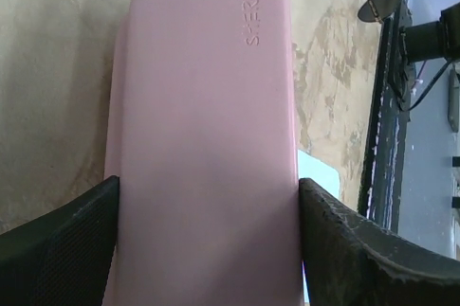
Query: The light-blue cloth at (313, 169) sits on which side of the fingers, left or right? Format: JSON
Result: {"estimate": "right"}
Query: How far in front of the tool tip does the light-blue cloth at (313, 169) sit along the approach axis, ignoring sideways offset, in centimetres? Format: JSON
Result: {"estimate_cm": 13.6}
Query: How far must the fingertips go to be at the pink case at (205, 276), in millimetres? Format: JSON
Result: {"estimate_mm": 35}
